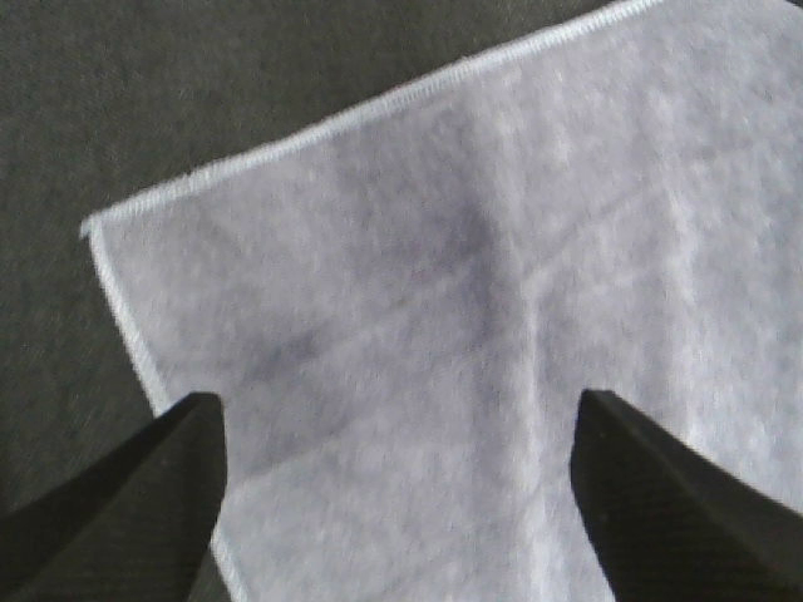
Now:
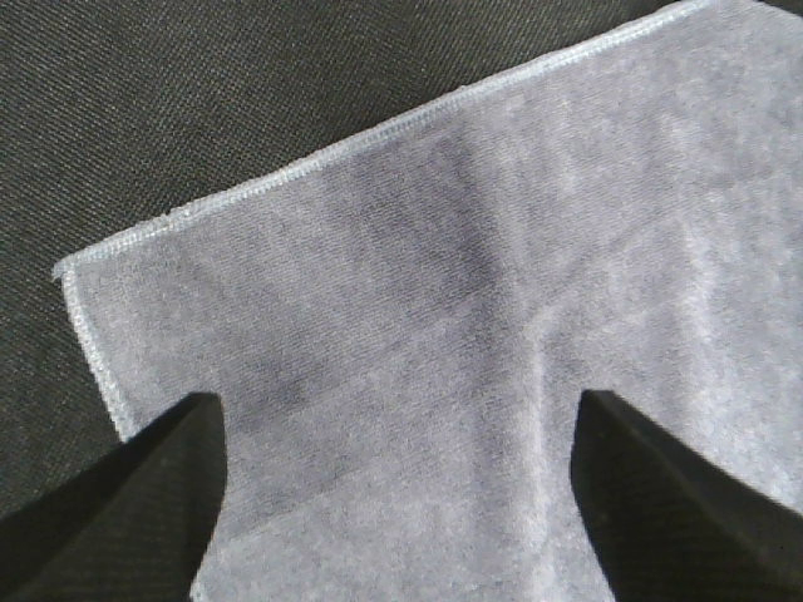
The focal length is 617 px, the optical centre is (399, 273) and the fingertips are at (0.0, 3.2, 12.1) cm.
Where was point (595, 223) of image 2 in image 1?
[587, 191]
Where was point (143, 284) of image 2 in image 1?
[166, 241]
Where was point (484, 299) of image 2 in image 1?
[484, 260]
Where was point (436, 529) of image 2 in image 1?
[436, 474]
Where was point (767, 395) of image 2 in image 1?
[746, 353]
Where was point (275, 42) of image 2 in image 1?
[289, 16]
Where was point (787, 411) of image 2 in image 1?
[764, 369]
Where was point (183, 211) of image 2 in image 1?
[203, 173]
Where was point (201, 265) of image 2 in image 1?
[220, 225]
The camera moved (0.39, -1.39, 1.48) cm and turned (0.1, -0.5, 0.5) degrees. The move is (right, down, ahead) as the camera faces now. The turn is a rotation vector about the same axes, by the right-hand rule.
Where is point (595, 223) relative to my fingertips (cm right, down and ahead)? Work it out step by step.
In image 1: (587, 191)
Lens distortion: small
Corrected for the turn = (587, 191) rotated by (-0.1, 0.5, -0.5) degrees = (592, 190)
Parallax in y = 190 - 223 = -33 px
Pixels from centre = 190 - 273 = -83 px
Depth = (focal length · move down - pixels from centre · move ahead) / parallax = (617 · (-1.39) - (-83) · 1.48) / (-33) = (-857.63 - (-122.84)) / (-33) = -734.79 / (-33) = 22.3 cm
Right of the camera = (x - centre x) · depth / focal length = (595 - 399) · 22.3 / 617 = 7.1 cm
Down from the camera = (y - centre y) · depth / focal length = (223 - 273) · 22.3 / 617 = -1.8 cm
Offset = (right, down, depth) - fingertips = (7.1, -1.8, 22.3) - (0.0, 3.2, 12.1) = (7.1, -5.0, 10.2) cm
Between the fingers? no
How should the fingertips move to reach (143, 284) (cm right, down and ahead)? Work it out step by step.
In image 1: (166, 241)
Lens distortion: small
Corrected for the turn = (166, 241) rotated by (-0.1, 0.5, -0.5) degrees = (172, 244)
Parallax in y = 244 - 284 = -40 px
Pixels from centre = 244 - 273 = -29 px
Depth = (focal length · move down - pixels from centre · move ahead) / parallax = (617 · (-1.39) - (-29) · 1.48) / (-40) = (-857.63 - (-42.92)) / (-40) = -814.71 / (-40) = 20.4 cm
Right of the camera = (x - centre x) · depth / focal length = (143 - 399) · 20.4 / 617 = -8.5 cm
Down from the camera = (y - centre y) · depth / focal length = (284 - 273) · 20.4 / 617 = 0.4 cm
Offset = (right, down, depth) - fingertips = (-8.5, 0.4, 20.4) - (0.0, 3.2, 12.1) = (-8.5, -2.8, 8.3) cm
Between the fingers? no
